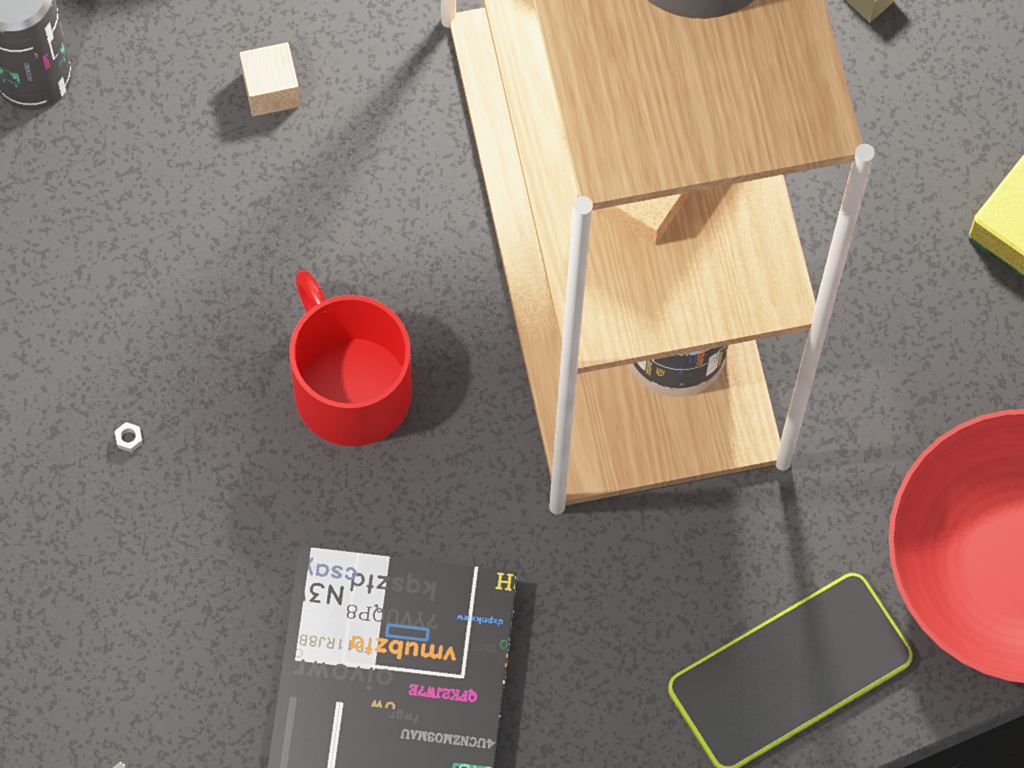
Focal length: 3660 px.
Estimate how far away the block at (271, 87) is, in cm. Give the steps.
Actual size ≈ 4.4 cm
Endpoints: (263, 48), (276, 111)
Size in pixels = √((276 - 263)² + (111 - 48)²) = 64 px
Distance from the camera = focal length × actual size / size in pixels = 3660 × 4.4 / 64 = 251.6 cm
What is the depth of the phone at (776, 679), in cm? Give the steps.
Actual size ≈ 15.1 cm
Endpoints: (692, 729), (887, 614)
Size in pixels = √((887 - 692)² + (729 - 614)²) = 226 px
Distance from the camera = focal length × actual size / size in pixels = 3660 × 15.1 / 226 = 244.5 cm
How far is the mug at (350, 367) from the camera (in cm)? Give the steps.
Actual size ≈ 10.4 cm
Endpoints: (348, 295), (353, 445)
Size in pixels = √((353 - 348)² + (445 - 295)²) = 150 px
Distance from the camera = focal length × actual size / size in pixels = 3660 × 10.4 / 150 = 253.8 cm
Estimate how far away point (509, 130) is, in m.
2.51
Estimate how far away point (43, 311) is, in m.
2.47
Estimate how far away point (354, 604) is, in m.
2.38
